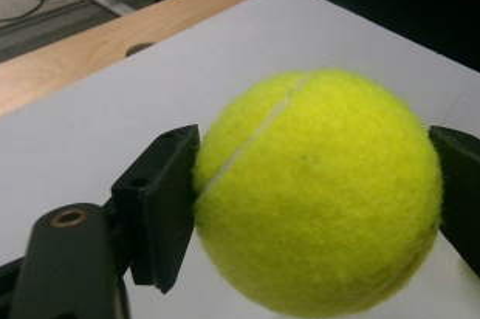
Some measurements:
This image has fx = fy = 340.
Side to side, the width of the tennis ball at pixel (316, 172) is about 6.6 cm.
